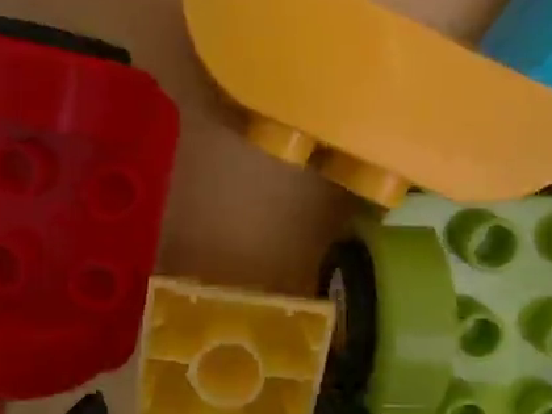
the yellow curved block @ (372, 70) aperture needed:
2.6 centimetres
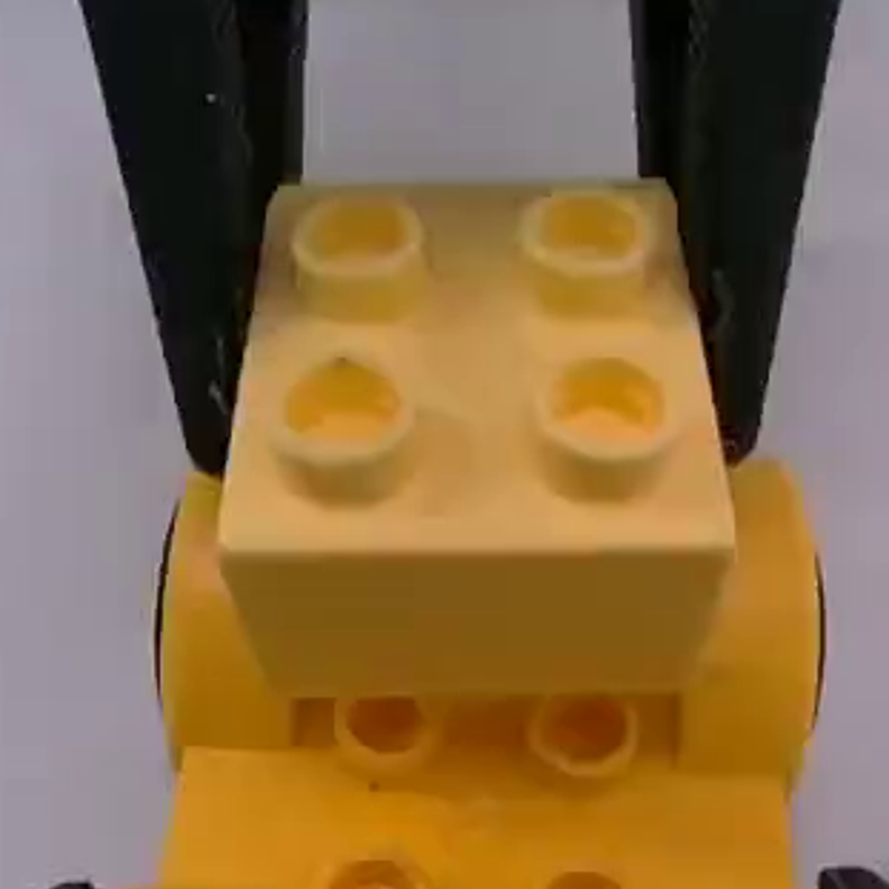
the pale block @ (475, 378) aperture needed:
3.2 centimetres
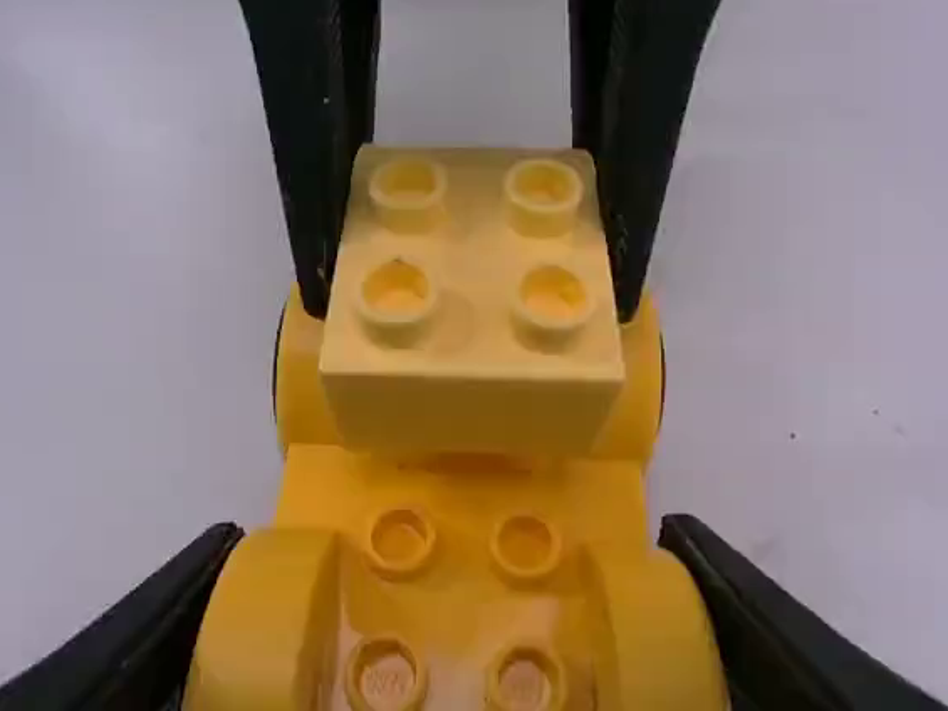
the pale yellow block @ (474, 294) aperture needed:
3.2 centimetres
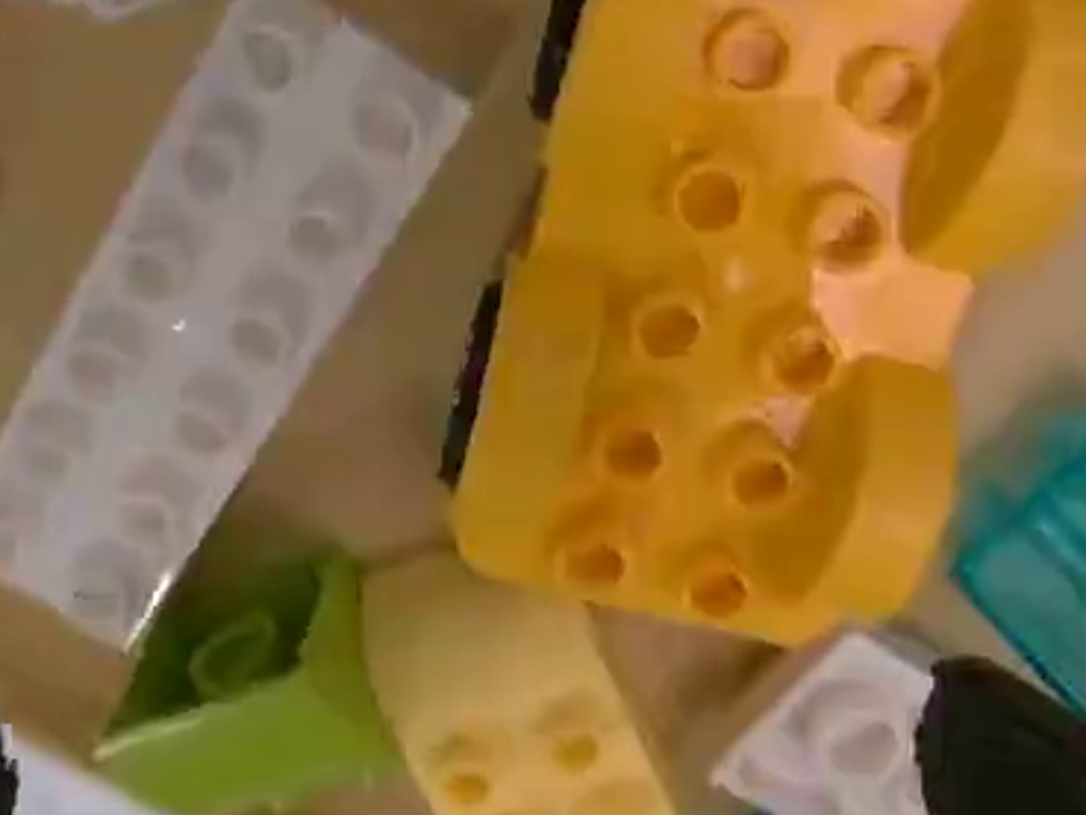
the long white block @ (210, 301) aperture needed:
3.2 centimetres
